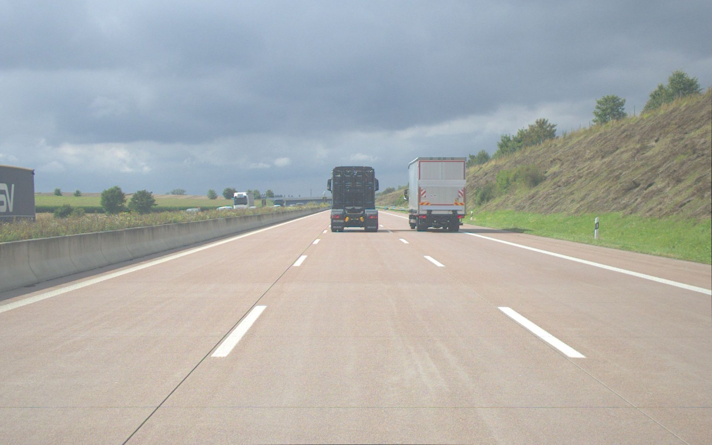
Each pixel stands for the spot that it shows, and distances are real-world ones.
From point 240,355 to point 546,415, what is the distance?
4.28 m

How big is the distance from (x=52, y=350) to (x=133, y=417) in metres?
4.31

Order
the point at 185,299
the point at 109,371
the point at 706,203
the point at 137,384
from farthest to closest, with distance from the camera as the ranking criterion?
the point at 706,203 → the point at 185,299 → the point at 109,371 → the point at 137,384

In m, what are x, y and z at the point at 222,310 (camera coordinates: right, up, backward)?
(-1.84, -1.28, -17.81)

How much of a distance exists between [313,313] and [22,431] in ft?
29.4

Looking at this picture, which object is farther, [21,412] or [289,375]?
[289,375]

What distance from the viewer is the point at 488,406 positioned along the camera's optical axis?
9.62 meters

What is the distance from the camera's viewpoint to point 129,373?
11.3 m

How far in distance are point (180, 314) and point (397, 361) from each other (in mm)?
5785

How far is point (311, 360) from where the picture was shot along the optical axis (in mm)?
12303

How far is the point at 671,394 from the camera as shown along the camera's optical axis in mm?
10056

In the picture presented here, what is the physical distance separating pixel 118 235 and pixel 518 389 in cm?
2275

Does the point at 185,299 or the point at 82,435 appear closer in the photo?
the point at 82,435

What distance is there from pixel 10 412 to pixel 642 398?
480 cm

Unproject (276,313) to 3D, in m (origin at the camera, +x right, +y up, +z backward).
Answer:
(-1.04, -1.28, -17.14)

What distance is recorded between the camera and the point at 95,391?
1016 centimetres

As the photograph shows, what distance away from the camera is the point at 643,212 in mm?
63536

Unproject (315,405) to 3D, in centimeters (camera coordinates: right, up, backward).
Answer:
(-28, -139, -953)

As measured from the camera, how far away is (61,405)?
9.50m

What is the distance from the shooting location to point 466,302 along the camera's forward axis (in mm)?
19191

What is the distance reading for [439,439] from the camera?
8184 millimetres

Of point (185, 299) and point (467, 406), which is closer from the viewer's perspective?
point (467, 406)

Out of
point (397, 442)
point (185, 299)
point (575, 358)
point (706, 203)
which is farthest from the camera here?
point (706, 203)
